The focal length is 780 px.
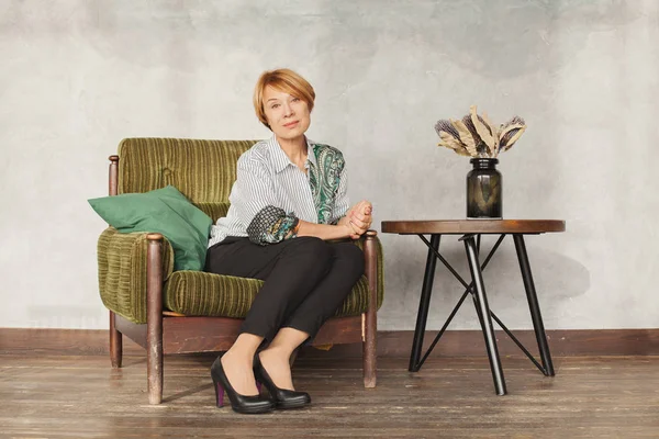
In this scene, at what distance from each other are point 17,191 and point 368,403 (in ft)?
6.52

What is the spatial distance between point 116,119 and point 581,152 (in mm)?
2056

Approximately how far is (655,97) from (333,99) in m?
1.42

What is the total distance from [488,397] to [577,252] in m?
1.25

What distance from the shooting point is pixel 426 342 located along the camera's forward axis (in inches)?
135

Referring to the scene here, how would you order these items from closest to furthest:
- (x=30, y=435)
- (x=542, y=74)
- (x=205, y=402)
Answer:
1. (x=30, y=435)
2. (x=205, y=402)
3. (x=542, y=74)

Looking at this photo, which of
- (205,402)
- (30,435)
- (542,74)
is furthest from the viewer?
(542,74)

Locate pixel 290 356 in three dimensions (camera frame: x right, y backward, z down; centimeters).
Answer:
(-12, -237, 41)

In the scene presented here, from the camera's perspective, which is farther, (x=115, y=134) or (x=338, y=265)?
(x=115, y=134)

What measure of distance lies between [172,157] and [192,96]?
0.54 m

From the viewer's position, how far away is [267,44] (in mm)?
3453

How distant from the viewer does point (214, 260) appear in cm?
261

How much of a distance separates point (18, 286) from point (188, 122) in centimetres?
105

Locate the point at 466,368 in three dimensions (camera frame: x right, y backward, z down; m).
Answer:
(0.54, -3.06, 0.58)

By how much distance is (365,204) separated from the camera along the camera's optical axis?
8.30 feet

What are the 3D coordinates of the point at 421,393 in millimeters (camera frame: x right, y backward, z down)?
(296, -2518, 561)

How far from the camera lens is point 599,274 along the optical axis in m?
3.46

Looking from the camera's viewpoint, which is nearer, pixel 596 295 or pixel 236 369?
pixel 236 369

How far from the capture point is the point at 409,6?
11.3ft

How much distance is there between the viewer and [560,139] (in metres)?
3.44

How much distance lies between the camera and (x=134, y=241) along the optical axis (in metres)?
2.35

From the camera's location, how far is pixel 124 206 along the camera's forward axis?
2.63 m
